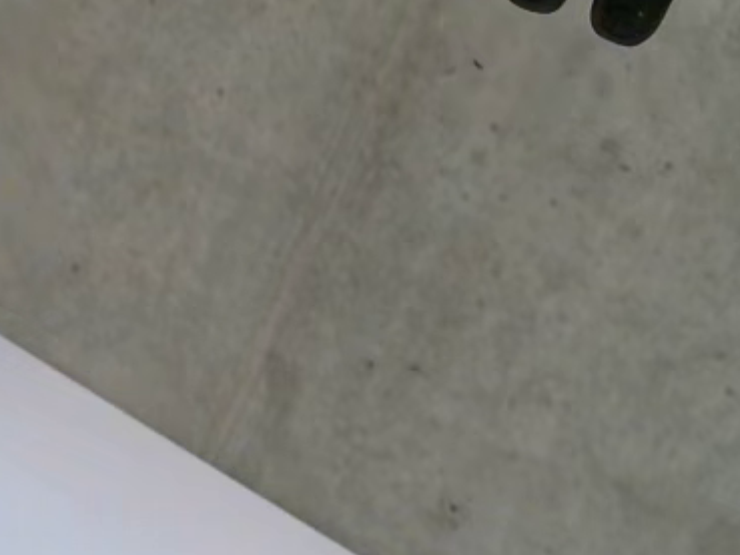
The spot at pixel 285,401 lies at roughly 0.716 m from the camera.
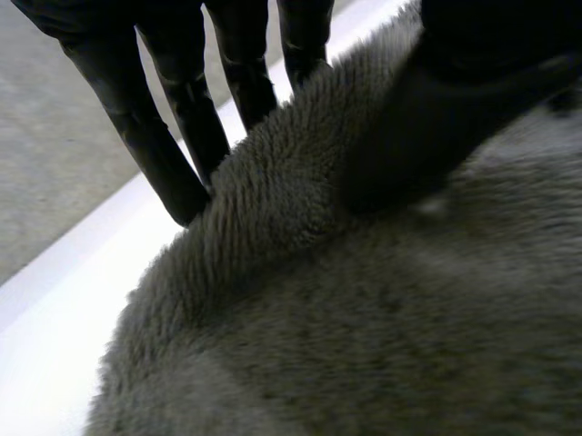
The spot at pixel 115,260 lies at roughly 0.310 m from the camera.
